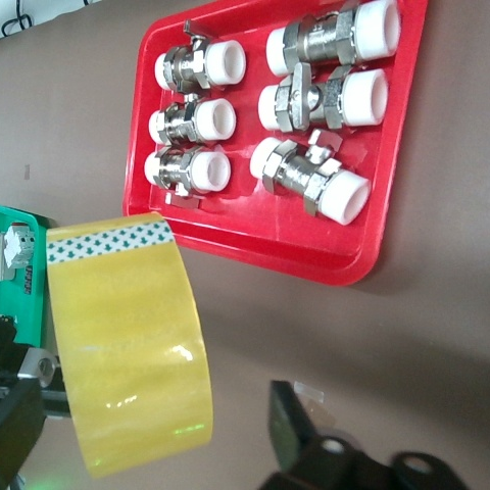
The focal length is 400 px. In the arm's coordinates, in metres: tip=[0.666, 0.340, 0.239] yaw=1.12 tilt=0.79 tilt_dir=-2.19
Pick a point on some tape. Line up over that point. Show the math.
Tape: pixel (133, 347)
Spot straight below the gripper: (160, 390)
Offset right in the image: about 0.009 m, ignoring height (the point only appears left of the landing spot because of the viewpoint)
Offset up in the image: about 0.023 m
Image right, in the arm's axes = (cos(yaw), sin(yaw)) = (cos(1.12), sin(1.12)) = (0.436, 0.900)
Image up, in the arm's axes = (-sin(yaw), cos(yaw)) = (-0.900, 0.436)
Move = offset right * image right + offset up * image up = 0.009 * (0.436, 0.900) + 0.023 * (-0.900, 0.436) = (-0.017, 0.018) m
New position = tip + move = (0.666, 0.340) + (-0.017, 0.018) = (0.649, 0.358) m
Distance to move = sqrt((-0.017)^2 + 0.018^2) = 0.025 m
Already lined up (within 0.02 m)? 0.025 >= 0.02, so no
